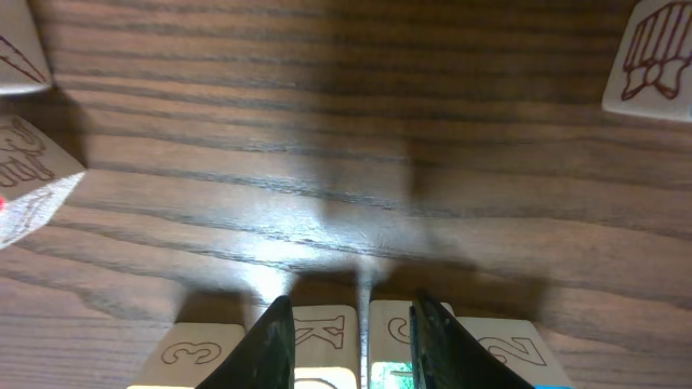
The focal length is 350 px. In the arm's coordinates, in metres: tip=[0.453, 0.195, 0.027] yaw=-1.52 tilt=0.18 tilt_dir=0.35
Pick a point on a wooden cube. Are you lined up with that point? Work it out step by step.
Wooden cube: pixel (328, 345)
Where the gripper would land: (347, 266)
Offset right in the picture ≈ -0.005 m
Offset up in the picture ≈ -0.018 m
Picture right, in the arm's axes = (cos(yaw), sin(yaw)) = (cos(-1.52), sin(-1.52)) = (0.051, -0.999)
Picture up, in the arm's axes = (-sin(yaw), cos(yaw)) = (0.999, 0.051)
Move = offset right × picture right + offset up × picture up = -0.005 × (0.051, -0.999) + (-0.018) × (0.999, 0.051) = (-0.018, 0.004) m
Target = tip + move = (0.453, 0.195) + (-0.018, 0.004) = (0.435, 0.199) m
Distance to move = √((-0.018)² + 0.004²) = 0.018 m
Lined up (within 0.02 m)? 0.018 < 0.02, so yes
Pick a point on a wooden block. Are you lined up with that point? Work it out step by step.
Wooden block: pixel (196, 346)
Where the gripper would land: (347, 266)
Offset right in the picture ≈ -0.055 m
Offset up in the picture ≈ -0.028 m
Picture right, in the arm's axes = (cos(yaw), sin(yaw)) = (cos(-1.52), sin(-1.52)) = (0.051, -0.999)
Picture up, in the arm's axes = (-sin(yaw), cos(yaw)) = (0.999, 0.051)
Move = offset right × picture right + offset up × picture up = -0.055 × (0.051, -0.999) + (-0.028) × (0.999, 0.051) = (-0.031, 0.054) m
Target = tip + move = (0.453, 0.195) + (-0.031, 0.054) = (0.422, 0.249) m
Distance to move = √((-0.031)² + 0.054²) = 0.062 m
Lined up (within 0.02 m)? 0.062 ≥ 0.02, so no
